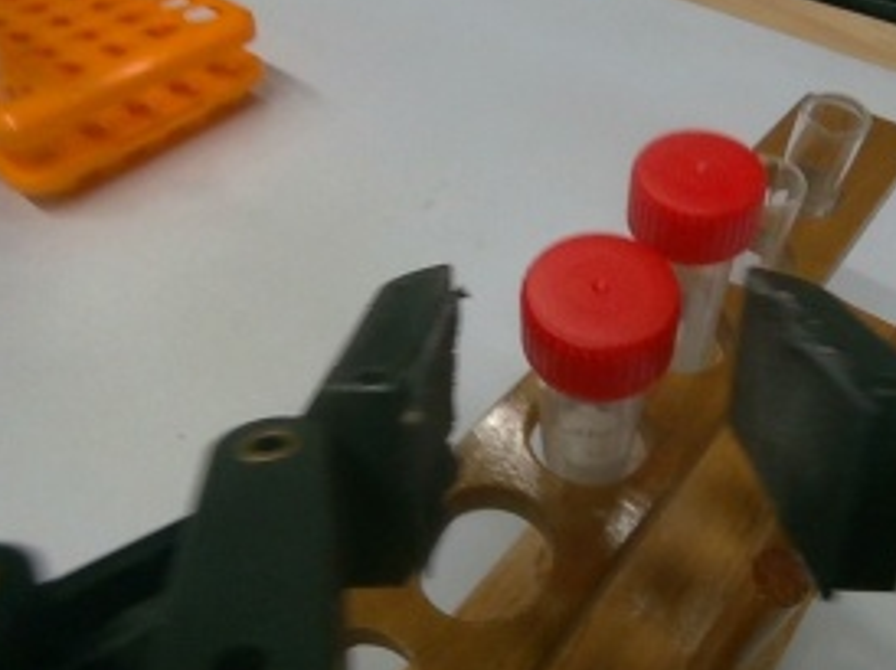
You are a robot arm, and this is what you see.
**Question:** Compared with the orange rack seen at column 129, row 67, is the red cap seen at column 600, row 292 farther from the camera or closer to it?
**Answer:** closer

**Question:** To reach the red cap seen at column 600, row 292, which way would the orange rack seen at column 129, row 67 need to slide across the image, right or left?
**Answer:** right

**Question:** Taking the red cap seen at column 600, row 292 as the starting point, is the orange rack seen at column 129, row 67 up or down in the frame?
**Answer:** up

